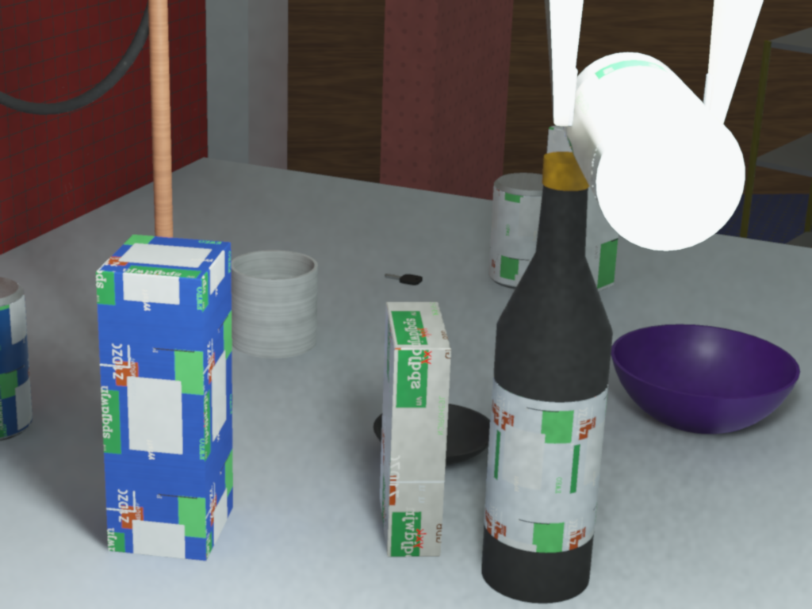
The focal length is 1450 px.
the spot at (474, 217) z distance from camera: 177.0 cm
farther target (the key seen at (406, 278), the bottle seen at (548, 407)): the key
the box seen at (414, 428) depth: 99.3 cm
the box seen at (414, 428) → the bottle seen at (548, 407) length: 10.9 cm
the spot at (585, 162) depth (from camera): 65.3 cm
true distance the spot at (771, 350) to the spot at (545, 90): 364.6 cm
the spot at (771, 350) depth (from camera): 128.1 cm
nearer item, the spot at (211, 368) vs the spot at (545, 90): the spot at (211, 368)
